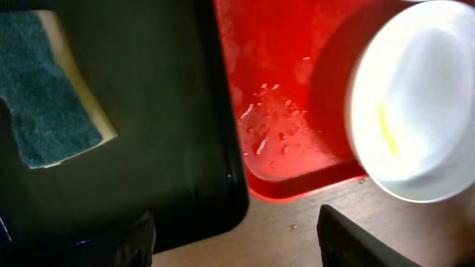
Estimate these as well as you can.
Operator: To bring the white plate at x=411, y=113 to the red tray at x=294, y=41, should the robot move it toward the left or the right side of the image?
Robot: Left
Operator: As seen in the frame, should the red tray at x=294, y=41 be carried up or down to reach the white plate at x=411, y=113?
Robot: Down
